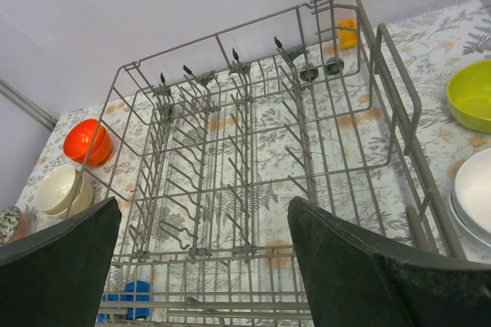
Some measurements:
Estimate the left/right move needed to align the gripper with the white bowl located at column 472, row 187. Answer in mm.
279mm right.
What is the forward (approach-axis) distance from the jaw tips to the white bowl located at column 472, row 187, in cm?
9.7cm or so.
